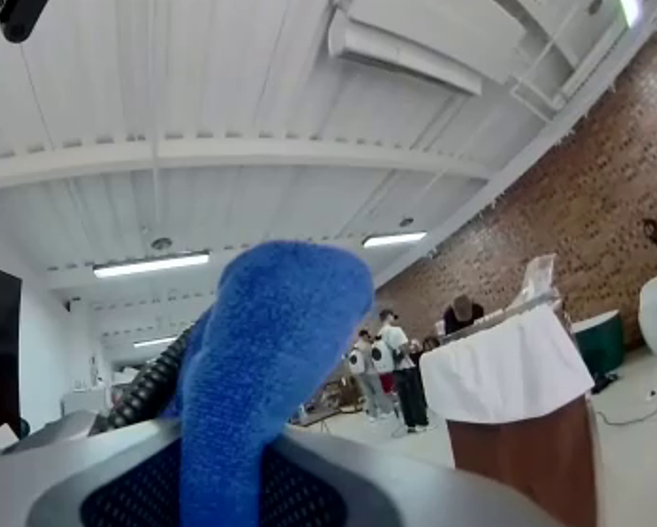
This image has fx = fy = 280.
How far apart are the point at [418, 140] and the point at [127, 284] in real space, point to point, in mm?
3800 millimeters
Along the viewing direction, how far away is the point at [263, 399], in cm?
7.9 centimeters
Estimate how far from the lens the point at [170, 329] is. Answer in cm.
387.1 centimeters
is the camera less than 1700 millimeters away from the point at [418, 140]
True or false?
False
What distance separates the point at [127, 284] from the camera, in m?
3.035 meters
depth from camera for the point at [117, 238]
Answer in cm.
230.3 centimeters
